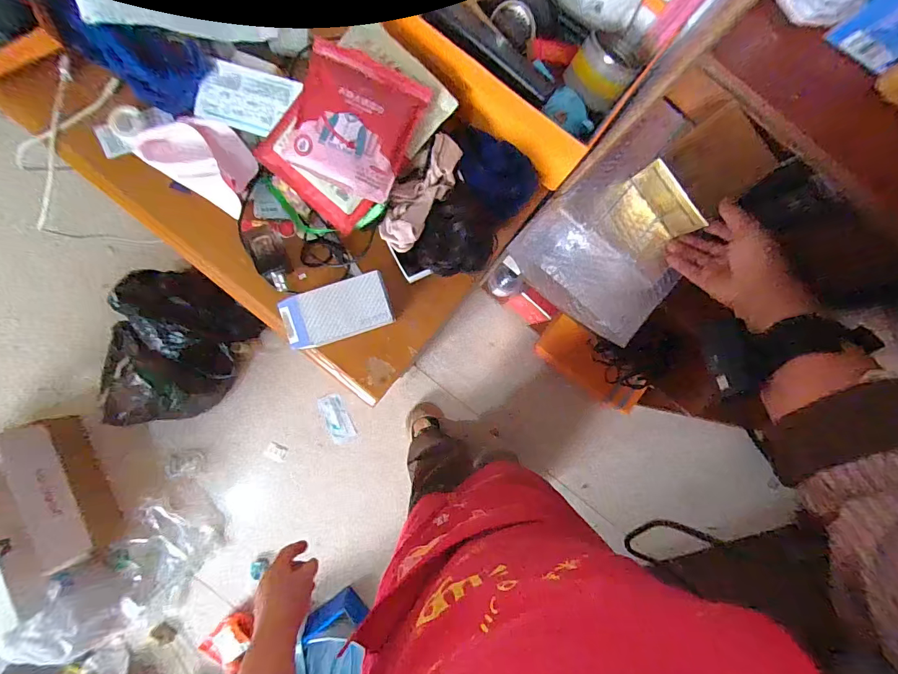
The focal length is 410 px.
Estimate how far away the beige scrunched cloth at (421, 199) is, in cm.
45.7
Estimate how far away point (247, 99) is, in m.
0.466
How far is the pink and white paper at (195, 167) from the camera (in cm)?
47.5
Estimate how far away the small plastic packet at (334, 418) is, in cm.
112.9
